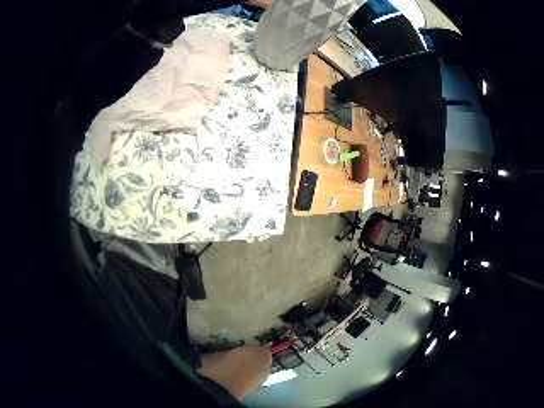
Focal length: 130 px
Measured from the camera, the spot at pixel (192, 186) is 26 cm away.
